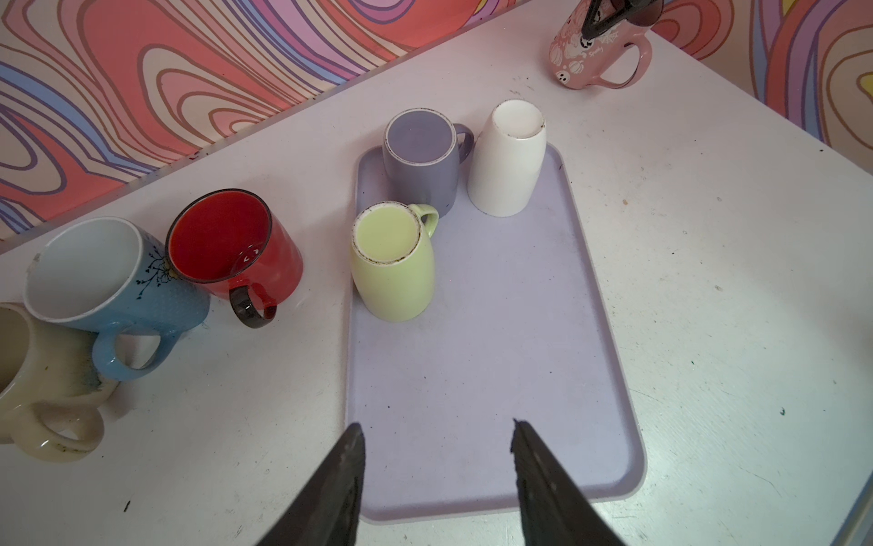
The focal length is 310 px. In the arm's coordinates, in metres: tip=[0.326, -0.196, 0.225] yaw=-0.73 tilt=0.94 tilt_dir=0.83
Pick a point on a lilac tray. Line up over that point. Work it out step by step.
Lilac tray: pixel (496, 354)
Going straight down, the gripper lands at: (432, 438)
Gap right in the image: about 0.066 m
Gap up in the image: about 0.071 m
Image right, in the arm's axes = (cos(yaw), sin(yaw)) = (cos(-0.73), sin(-0.73)) = (0.745, -0.667)
Image up, in the arm's axes = (-sin(yaw), cos(yaw)) = (0.667, 0.745)
Move = gap right * image right + gap up * image up = 0.066 * (0.745, -0.667) + 0.071 * (0.667, 0.745) = (0.097, 0.009) m
Target = tip + move = (0.326, -0.196) + (0.097, 0.009) = (0.423, -0.187) m
Length of the move = sqrt(0.097^2 + 0.009^2) = 0.097 m
Lined up already (within 0.02 m)? 0.097 >= 0.02, so no
